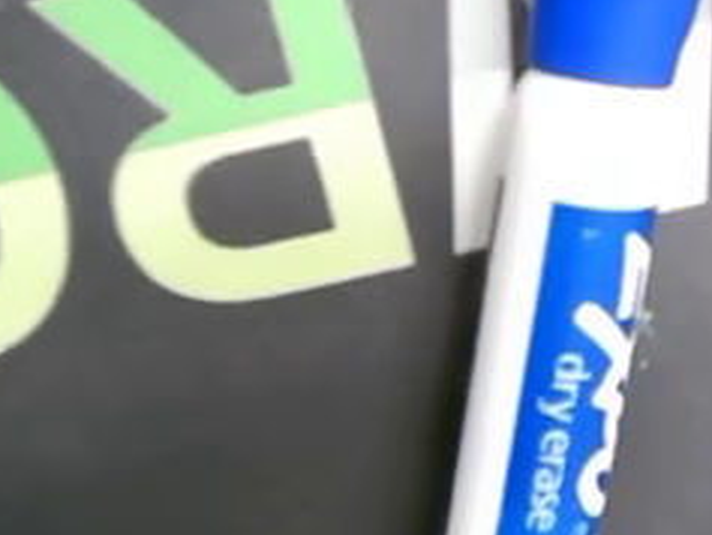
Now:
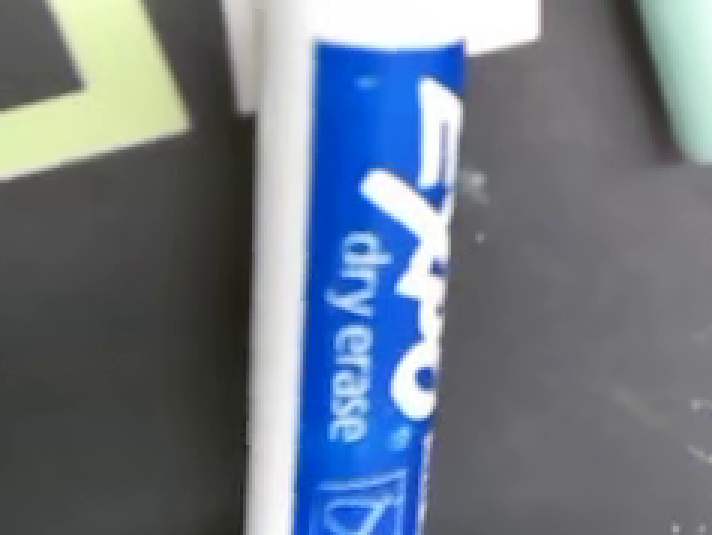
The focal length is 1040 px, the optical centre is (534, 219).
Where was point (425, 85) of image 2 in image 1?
[630, 238]
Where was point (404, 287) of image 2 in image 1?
[597, 400]
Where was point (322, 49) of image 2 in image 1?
[555, 207]
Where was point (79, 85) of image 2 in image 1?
[330, 226]
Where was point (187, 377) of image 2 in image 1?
[384, 474]
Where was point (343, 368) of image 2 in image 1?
[544, 466]
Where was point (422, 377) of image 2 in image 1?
[600, 480]
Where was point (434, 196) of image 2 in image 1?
[627, 327]
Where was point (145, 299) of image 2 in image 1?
[358, 405]
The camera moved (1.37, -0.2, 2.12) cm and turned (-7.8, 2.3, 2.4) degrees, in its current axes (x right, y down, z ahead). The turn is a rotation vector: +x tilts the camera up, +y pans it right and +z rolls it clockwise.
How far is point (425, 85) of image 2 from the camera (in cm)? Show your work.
Same point in image 1: (630, 238)
Lens distortion: small
Without the rotation = (630, 238) rotated by (7.8, -2.3, -2.4) degrees = (586, 93)
Parallax in x = 586 - 425 = 161 px
Pixels from centre = 586 - 534 = 52 px
Depth = (focal length * move right - pixels from centre * move ahead) / parallax = (1040 * 1.37 - 52 * 2.12) / 161 = (1424.8 - 110.24) / 161 = 1314.56 / 161 = 8.2 cm
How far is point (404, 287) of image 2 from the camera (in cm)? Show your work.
Same point in image 1: (597, 400)
Lens distortion: small
Without the rotation = (597, 400) rotated by (7.8, -2.3, -2.4) degrees = (559, 255)
Parallax in x = 559 - 404 = 155 px
Pixels from centre = 559 - 534 = 25 px
Depth = (focal length * move right - pixels from centre * move ahead) / parallax = (1040 * 1.37 - 25 * 2.12) / 155 = (1424.8 - 53) / 155 = 1371.8 / 155 = 8.9 cm
